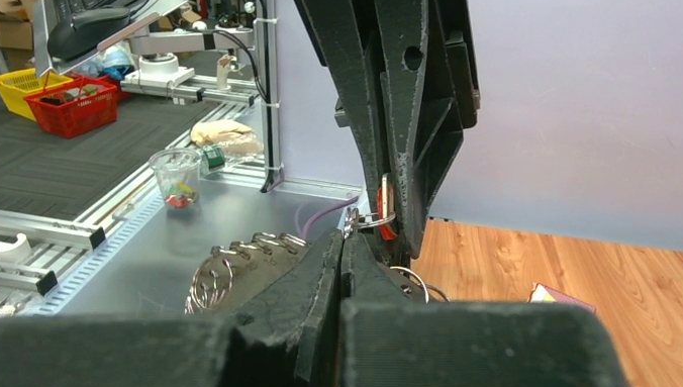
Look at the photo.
Of the point at (436, 167) and the red key at pixel (384, 216), the camera is closer to the red key at pixel (384, 216).
The actual distance between the red key at pixel (384, 216) and the point at (451, 240) is close to 65.0cm.
The straight-line distance between the point at (315, 19) and the point at (436, 167) is 8.9cm.
Seen from the camera, the point at (638, 353) lies at a depth of 58.7cm.
The distance between the lens and the point at (168, 89) is 132.6cm.
Between the point at (642, 0) and the point at (553, 202), the lens is nearest to the point at (642, 0).
Looking through the camera, the point at (315, 19) is about 17.7cm away.
